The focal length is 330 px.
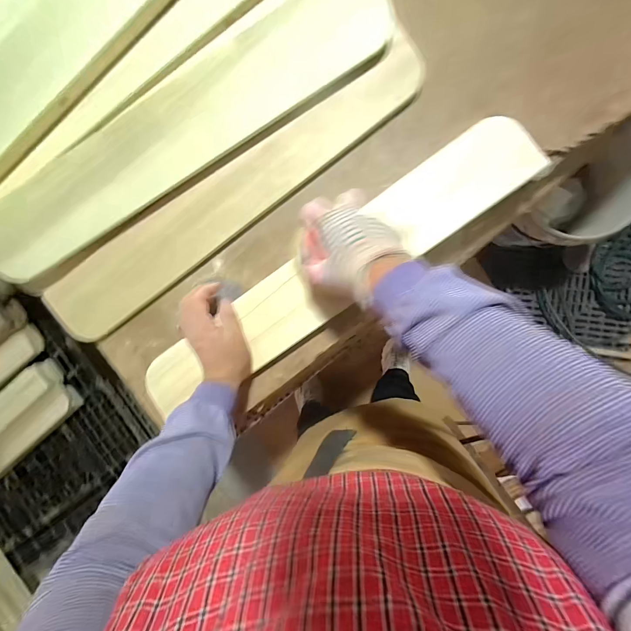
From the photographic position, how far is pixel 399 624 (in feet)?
0.40

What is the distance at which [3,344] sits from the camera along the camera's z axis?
43.09 inches

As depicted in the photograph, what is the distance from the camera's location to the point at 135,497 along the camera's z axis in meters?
0.29

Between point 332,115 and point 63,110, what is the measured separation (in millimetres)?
347

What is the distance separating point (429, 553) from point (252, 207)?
0.44 m

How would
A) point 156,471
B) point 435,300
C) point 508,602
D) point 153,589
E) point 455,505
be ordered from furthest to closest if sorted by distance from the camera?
point 156,471, point 435,300, point 455,505, point 153,589, point 508,602

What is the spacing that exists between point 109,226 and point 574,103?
0.65 meters

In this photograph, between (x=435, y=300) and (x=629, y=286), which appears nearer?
(x=435, y=300)

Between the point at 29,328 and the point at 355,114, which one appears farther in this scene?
the point at 29,328

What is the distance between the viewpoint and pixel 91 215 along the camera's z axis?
45.4cm

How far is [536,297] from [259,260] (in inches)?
44.14

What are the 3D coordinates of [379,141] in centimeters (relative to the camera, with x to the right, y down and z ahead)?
(8.8, -23.9, 46.0)

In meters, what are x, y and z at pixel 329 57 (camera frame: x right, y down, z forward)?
(0.018, -0.337, 0.437)

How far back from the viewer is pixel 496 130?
1.391 feet

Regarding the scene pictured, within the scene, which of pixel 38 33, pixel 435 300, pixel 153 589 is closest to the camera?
pixel 153 589

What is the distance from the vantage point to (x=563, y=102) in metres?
0.45

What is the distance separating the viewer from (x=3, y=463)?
3.738 feet

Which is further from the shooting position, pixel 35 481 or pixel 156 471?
pixel 35 481

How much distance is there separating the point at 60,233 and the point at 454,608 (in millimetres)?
561

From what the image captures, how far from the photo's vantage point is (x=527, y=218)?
88.4 cm

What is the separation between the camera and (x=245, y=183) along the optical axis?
1.534 feet

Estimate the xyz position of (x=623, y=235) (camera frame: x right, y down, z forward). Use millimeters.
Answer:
(1080, -280, 1172)

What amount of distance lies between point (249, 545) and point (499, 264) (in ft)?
4.14
